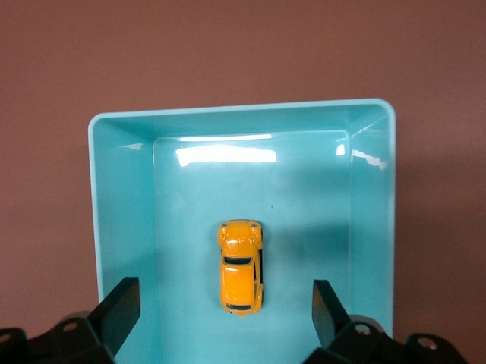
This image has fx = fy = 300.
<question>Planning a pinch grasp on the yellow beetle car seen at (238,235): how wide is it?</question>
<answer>My estimate is 4.4 cm.</answer>
